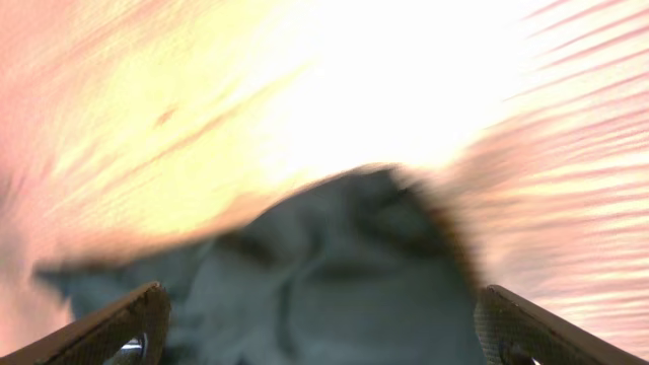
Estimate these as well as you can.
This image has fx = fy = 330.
Q: What's the fingertip-to-target distance if the target is the black fabric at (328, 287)? Roughly is fine.
A: about 15 cm
